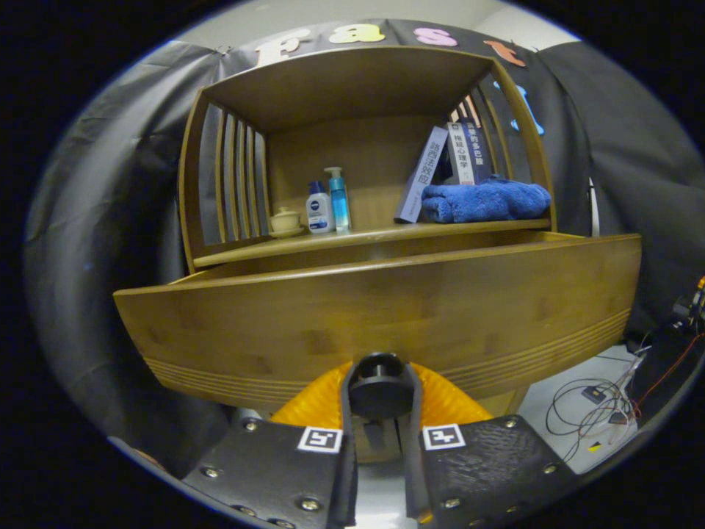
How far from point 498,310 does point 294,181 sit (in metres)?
0.652

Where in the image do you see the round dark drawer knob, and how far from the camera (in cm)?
[381,389], 9.9 cm

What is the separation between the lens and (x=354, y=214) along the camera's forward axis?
650 millimetres

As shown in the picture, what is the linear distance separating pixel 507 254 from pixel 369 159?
1.958 feet

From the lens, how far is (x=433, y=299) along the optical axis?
12.7 cm

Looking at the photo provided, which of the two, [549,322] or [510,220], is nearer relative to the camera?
[549,322]

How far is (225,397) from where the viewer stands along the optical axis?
159 millimetres

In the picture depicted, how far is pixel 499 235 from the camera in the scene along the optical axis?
1.005 feet

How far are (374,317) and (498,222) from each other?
0.823 feet

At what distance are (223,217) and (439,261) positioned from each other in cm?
42.4

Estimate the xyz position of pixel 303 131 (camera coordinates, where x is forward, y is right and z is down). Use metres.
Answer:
(0.605, -0.159, -0.451)

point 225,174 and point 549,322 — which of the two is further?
point 225,174

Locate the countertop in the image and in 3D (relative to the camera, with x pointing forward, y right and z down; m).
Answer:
(363, 239), at (0.290, 0.012, -0.035)

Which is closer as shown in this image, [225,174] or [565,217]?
[225,174]

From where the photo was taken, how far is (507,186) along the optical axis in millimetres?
267

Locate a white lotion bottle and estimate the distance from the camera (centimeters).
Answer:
[319,210], 56.2 centimeters

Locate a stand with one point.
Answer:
(694, 306)

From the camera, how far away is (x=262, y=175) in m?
0.606

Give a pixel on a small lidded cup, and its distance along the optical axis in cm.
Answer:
(286,222), 56.2 cm

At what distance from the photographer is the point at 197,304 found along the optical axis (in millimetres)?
141

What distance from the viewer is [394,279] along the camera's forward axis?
126mm

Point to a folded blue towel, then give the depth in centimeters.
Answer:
[485,199], 27.0 centimeters

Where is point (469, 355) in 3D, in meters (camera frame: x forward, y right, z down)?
(0.134, 0.075, 0.069)
